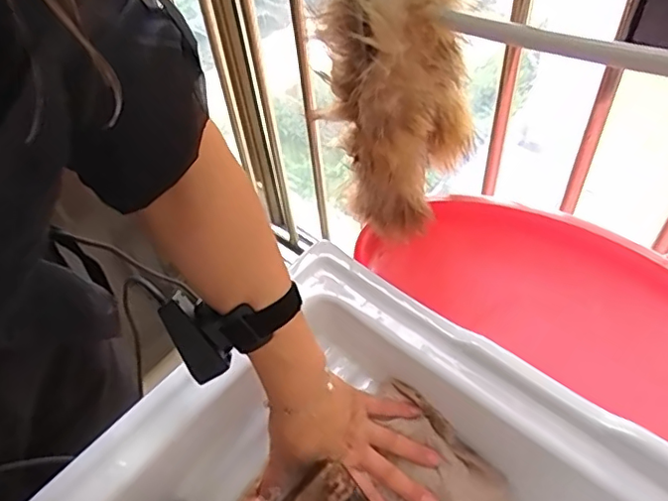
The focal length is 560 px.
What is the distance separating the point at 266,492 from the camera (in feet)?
1.544

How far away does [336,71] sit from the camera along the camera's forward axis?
0.574 m

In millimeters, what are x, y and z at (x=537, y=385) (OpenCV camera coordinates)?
(165, 109, 457)

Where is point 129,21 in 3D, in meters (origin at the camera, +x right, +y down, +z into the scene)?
(-0.103, -0.116, 0.280)

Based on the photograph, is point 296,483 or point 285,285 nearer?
point 285,285

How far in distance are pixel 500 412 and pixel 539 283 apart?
0.177 metres

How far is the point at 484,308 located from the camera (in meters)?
0.632

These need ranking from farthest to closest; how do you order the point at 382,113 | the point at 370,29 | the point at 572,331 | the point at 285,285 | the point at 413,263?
the point at 413,263, the point at 572,331, the point at 382,113, the point at 370,29, the point at 285,285

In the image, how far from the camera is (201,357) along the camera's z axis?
1.425 ft

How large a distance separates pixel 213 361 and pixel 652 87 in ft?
1.958

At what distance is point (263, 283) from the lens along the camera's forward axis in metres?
0.398

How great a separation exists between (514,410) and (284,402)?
7.35 inches

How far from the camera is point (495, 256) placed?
2.000 ft

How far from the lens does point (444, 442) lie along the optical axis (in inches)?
20.10

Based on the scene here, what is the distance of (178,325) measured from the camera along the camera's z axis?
0.428 meters

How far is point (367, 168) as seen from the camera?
580 mm

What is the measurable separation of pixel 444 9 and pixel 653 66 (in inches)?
6.61

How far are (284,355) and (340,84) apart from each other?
0.299 meters

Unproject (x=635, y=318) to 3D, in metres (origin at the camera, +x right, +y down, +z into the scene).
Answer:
(0.302, 0.068, 0.556)

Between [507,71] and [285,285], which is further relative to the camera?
[507,71]

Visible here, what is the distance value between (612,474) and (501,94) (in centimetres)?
39.6

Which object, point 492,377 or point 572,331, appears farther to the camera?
point 572,331

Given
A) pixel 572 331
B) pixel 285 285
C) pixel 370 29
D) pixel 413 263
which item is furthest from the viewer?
pixel 413 263
